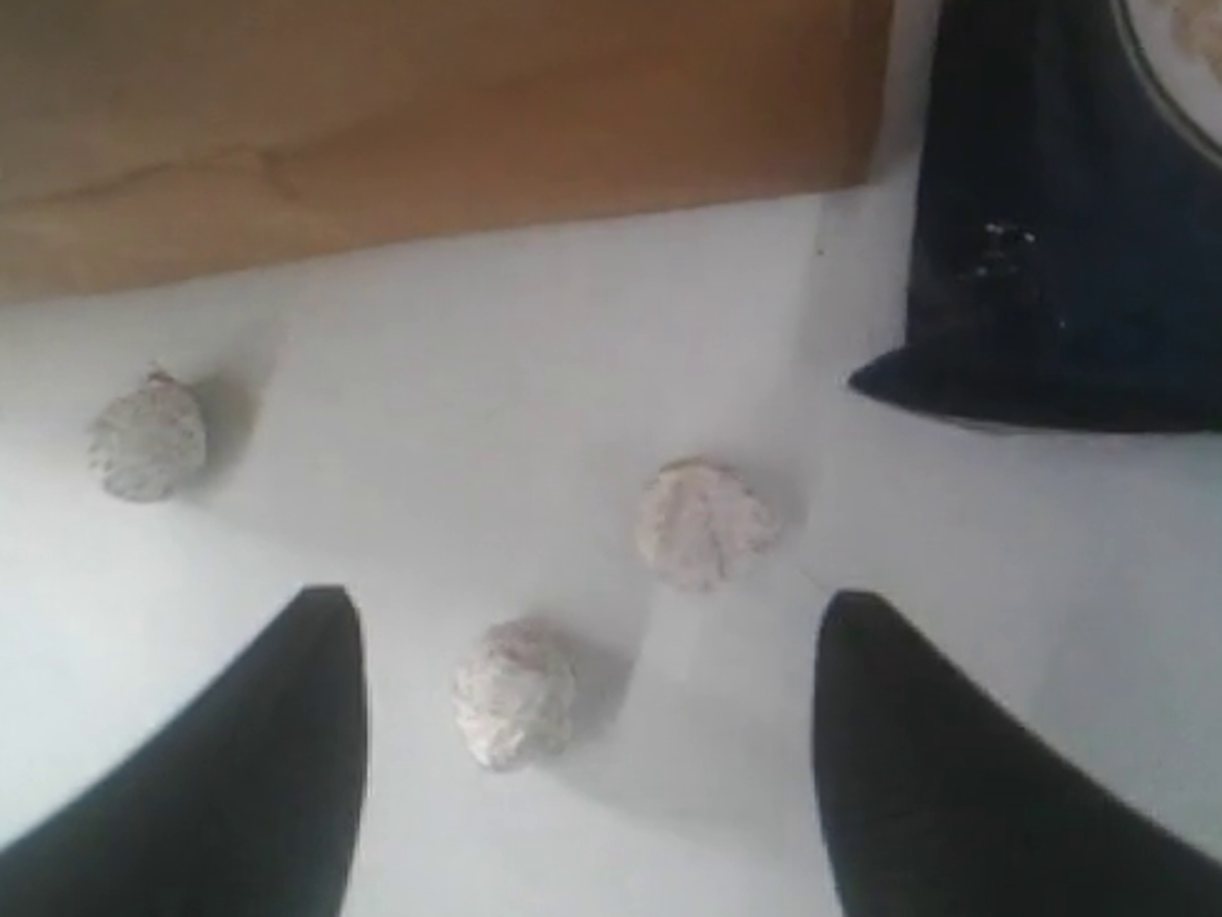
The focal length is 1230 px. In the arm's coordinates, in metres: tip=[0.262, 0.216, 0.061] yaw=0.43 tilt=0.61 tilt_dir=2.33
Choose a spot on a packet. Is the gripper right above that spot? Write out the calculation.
Packet: at (1148, 173)
Where the gripper would land: (669, 716)
Offset right in the picture ~ 0.061 m
Offset up in the picture ~ 0.066 m
Picture right, in the arm's axes = (cos(yaw), sin(yaw)) = (cos(0.43), sin(0.43)) = (0.909, 0.417)
Picture up, in the arm's axes = (-sin(yaw), cos(yaw)) = (-0.417, 0.909)
Move = offset right * picture right + offset up * picture up = 0.061 * (0.909, 0.417) + 0.066 * (-0.417, 0.909) = (0.028, 0.085) m
Goal = tip + move = (0.262, 0.216) + (0.028, 0.085) = (0.290, 0.301) m
Length of the move = sqrt(0.028**2 + 0.085**2) = 0.089 m
Lined up (within 0.02 m)? 0.089 >= 0.02, so no
